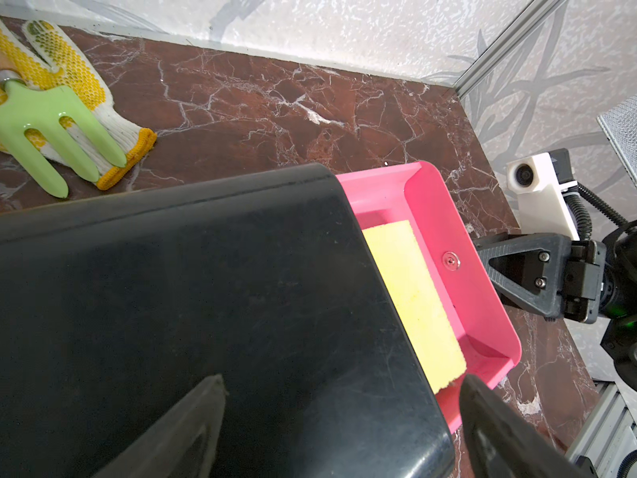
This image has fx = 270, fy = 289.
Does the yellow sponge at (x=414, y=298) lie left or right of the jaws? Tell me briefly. From what I can see, right.
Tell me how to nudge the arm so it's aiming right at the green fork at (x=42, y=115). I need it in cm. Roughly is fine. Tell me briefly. Approximately 27 cm left and 7 cm up.
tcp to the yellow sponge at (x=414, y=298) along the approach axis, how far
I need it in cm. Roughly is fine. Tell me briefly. 12 cm ahead.
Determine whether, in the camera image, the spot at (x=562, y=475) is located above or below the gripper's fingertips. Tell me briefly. The spot at (x=562, y=475) appears below the gripper's fingertips in the camera image.
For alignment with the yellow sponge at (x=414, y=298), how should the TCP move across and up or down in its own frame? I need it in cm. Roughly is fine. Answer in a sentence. Shift 6 cm right and 6 cm down.
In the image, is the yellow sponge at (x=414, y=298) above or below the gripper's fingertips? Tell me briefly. In the image, the yellow sponge at (x=414, y=298) is above the gripper's fingertips.
